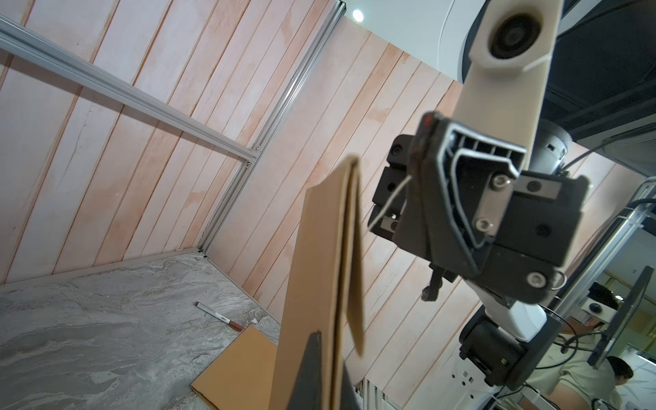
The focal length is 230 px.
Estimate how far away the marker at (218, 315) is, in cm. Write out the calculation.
True span ≈ 14.1 cm
Opposite edges: (195, 302), (242, 330)
Span in the image = √((242 − 195)² + (330 − 302)²) = 55 px
Depth = focal length × true span / span in the image = 230 × 14.1 / 55 = 59.0 cm
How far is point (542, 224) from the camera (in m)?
0.11
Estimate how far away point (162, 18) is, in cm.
41.5
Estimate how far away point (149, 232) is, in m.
0.63
